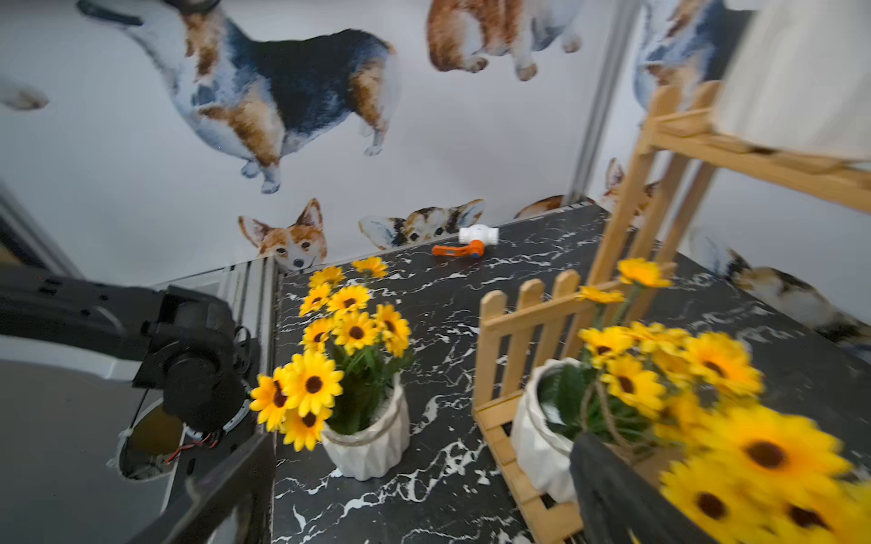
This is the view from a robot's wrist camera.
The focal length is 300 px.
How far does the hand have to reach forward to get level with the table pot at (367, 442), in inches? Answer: 4.4
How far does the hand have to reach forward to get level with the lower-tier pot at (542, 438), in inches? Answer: 3.8
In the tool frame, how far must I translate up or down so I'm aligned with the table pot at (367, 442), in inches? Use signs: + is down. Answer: 5.9
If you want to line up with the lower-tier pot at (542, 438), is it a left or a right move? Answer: right
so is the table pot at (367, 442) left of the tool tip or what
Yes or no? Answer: Yes.
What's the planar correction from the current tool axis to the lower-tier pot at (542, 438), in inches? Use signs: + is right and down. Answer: (3.6, 4.9)
